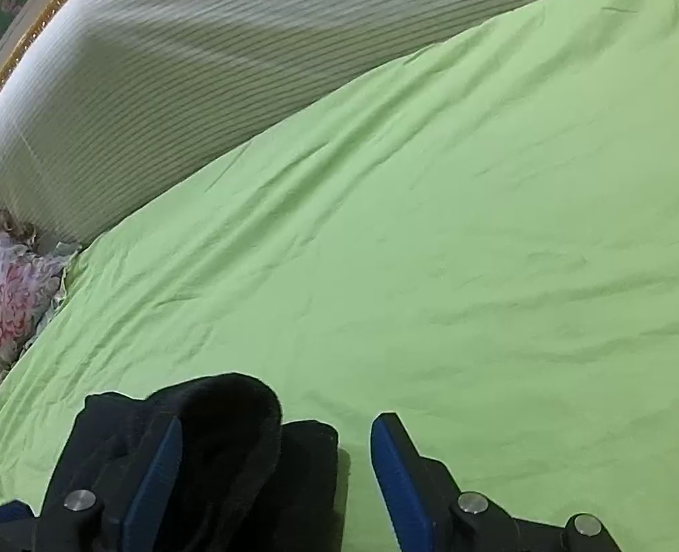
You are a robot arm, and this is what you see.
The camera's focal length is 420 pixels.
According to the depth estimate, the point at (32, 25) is 595 millimeters from the camera.
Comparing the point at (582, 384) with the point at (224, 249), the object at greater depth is the point at (224, 249).
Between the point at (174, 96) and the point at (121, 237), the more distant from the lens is the point at (121, 237).
